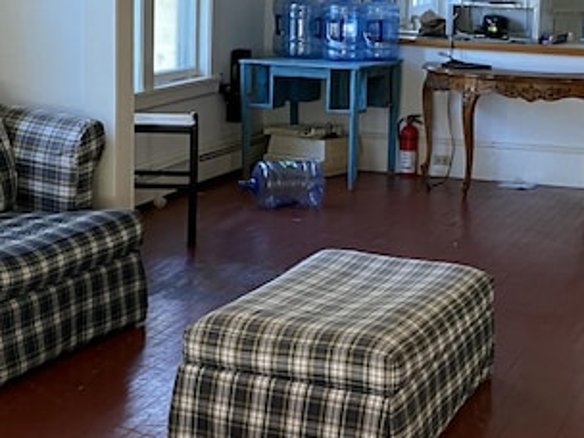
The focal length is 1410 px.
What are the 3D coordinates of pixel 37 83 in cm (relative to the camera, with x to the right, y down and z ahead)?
(-99, -53, 551)

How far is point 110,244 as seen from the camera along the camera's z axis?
483 cm

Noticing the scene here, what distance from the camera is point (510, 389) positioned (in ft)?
15.0

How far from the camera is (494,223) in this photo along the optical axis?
287 inches

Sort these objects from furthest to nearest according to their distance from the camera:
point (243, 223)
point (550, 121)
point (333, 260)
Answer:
point (550, 121), point (243, 223), point (333, 260)

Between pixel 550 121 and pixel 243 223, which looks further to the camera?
pixel 550 121

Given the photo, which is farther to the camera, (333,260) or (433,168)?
(433,168)

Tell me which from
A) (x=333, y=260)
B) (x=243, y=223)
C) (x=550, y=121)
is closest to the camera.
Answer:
(x=333, y=260)

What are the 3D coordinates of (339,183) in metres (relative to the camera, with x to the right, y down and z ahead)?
(0.28, -0.21, 8.37)

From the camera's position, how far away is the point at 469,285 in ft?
14.4

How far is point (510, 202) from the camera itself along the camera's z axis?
7921 mm

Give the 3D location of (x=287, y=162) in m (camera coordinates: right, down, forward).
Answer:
(-0.03, -0.32, 8.01)

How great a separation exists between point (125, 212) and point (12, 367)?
79 centimetres

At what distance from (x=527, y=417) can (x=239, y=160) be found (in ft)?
15.3

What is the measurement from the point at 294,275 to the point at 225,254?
2035mm

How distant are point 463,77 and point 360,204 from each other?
987 mm

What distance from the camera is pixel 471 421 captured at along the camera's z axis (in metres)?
4.26

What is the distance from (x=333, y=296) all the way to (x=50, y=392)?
0.98 meters

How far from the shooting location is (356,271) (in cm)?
445

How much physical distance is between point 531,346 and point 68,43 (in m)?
2.09

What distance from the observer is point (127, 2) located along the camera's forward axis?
538 centimetres

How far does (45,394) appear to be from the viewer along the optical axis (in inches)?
174

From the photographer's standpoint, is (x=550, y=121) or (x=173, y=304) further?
(x=550, y=121)
